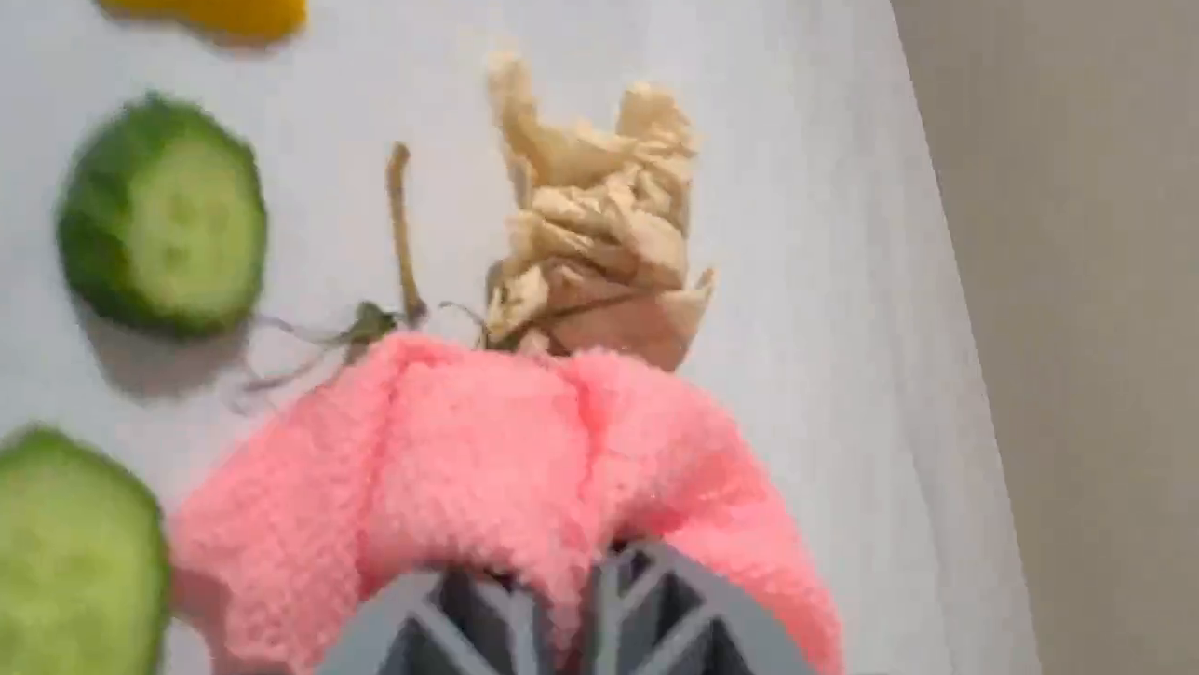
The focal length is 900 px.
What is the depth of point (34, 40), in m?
0.096
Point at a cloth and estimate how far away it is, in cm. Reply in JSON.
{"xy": [438, 452], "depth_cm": 10.7}
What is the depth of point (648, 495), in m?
0.114
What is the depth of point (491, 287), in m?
0.163
